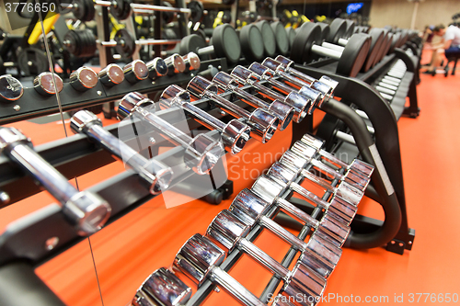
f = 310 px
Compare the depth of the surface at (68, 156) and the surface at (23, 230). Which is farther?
the surface at (68, 156)
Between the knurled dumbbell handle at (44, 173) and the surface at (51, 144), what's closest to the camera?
the knurled dumbbell handle at (44, 173)
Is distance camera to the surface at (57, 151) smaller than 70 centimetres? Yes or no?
yes
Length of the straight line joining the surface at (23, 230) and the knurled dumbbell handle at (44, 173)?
9.8 centimetres
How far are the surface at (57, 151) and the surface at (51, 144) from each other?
1.3 centimetres
